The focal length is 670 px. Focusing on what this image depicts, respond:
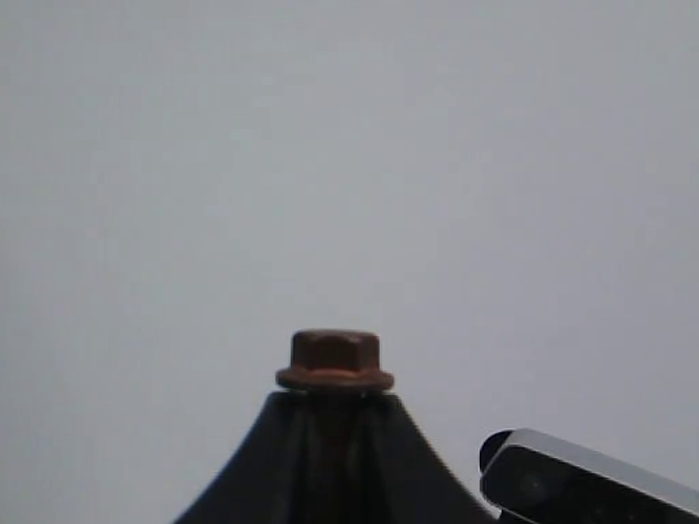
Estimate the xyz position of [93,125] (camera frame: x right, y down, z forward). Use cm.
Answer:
(-23.7, -12.7, 61.9)

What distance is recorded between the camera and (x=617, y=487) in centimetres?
21.3

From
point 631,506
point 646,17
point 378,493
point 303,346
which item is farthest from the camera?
point 646,17

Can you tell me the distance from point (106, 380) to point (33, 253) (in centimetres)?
14.0

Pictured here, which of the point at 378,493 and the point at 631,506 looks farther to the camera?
the point at 631,506

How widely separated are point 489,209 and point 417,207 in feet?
0.194

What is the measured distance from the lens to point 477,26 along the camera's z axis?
56.0 centimetres

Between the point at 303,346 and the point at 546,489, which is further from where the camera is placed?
the point at 546,489

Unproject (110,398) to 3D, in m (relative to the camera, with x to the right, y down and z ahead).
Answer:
(-0.226, 0.129, 0.634)

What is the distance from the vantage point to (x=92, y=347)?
0.634 metres

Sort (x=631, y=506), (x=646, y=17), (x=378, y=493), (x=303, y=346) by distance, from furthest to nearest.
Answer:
(x=646, y=17)
(x=631, y=506)
(x=303, y=346)
(x=378, y=493)

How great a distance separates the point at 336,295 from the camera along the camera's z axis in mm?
588

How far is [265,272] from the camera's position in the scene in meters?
0.600

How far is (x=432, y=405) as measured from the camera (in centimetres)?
57.3

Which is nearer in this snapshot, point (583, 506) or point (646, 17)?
point (583, 506)

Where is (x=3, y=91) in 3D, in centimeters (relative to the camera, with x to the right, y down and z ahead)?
(-33.0, -16.3, 63.3)

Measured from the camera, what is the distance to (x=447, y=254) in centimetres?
56.9

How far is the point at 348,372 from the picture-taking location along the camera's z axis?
11.3cm

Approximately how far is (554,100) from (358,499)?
19.71 inches

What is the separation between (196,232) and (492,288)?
26.6 cm

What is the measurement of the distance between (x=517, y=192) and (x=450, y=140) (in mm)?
70

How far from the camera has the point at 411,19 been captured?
22.36 inches

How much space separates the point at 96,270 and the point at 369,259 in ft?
0.850
